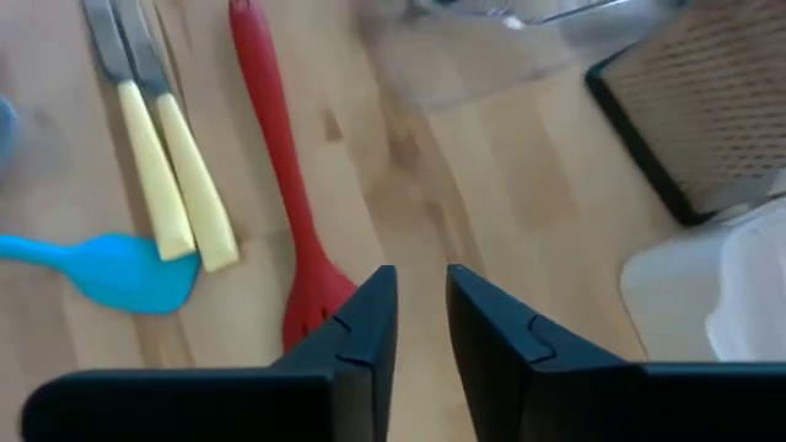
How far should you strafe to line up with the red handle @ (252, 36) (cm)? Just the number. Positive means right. -9.7
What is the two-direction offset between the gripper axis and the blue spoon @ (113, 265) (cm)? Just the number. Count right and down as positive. -16.3, 4.5
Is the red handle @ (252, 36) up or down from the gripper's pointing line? up
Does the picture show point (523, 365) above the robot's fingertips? no
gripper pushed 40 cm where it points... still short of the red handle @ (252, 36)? no
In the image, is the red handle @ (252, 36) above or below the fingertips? above
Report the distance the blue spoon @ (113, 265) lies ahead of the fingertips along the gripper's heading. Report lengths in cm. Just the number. 9.8
